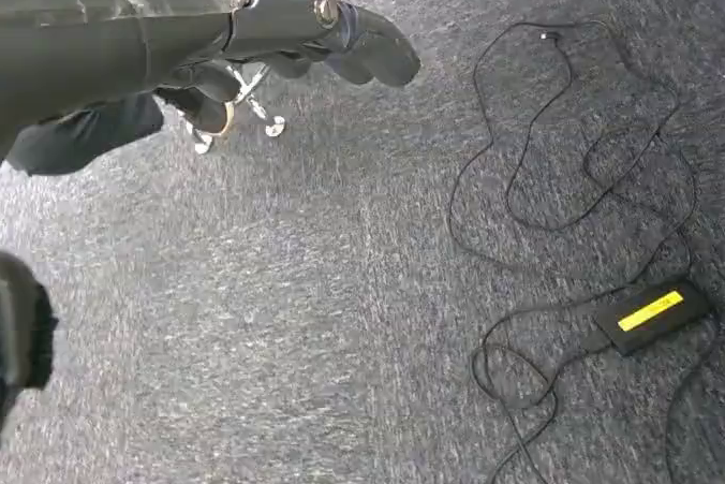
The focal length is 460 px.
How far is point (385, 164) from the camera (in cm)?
85.6
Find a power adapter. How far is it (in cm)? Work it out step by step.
Position in the image: (647, 312)
Endpoints: (607, 335), (698, 289)
Span in the image = sqrt((698 - 607)**2 + (335 - 289)**2) = 102 px
True span ~ 11.5 cm
Depth = focal length * true span / span in the image = 460 * 11.5 / 102 = 51.9 cm
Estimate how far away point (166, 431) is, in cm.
87.2
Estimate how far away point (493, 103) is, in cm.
79.1
